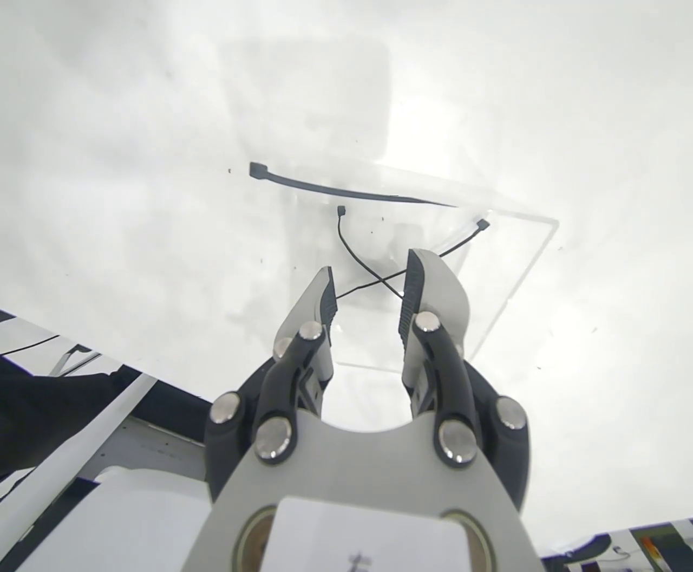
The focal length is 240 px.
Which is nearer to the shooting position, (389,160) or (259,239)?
(389,160)

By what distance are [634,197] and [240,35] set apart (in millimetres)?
198

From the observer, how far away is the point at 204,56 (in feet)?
0.320

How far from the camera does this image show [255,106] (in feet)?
0.347

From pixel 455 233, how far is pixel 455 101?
2.43 inches

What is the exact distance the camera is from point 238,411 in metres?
0.067

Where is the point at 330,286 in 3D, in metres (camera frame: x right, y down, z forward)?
(-0.017, 0.009, 0.112)

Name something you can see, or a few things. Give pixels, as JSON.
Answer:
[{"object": "clear tray", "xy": [533, 246]}, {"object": "thick black zip tie", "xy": [325, 188]}]

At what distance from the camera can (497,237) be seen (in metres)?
0.135

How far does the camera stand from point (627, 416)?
0.220m

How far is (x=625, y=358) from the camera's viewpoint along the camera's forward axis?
18.3 centimetres

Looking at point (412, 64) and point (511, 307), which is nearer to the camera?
point (412, 64)

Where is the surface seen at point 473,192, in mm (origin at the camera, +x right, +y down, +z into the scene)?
(54, -38, 123)

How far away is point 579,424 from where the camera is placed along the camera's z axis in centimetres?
22.8

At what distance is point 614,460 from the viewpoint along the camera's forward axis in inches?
10.23

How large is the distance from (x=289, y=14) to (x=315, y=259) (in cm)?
10.5

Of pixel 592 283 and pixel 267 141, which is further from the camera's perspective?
pixel 592 283

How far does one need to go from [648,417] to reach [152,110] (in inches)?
16.81
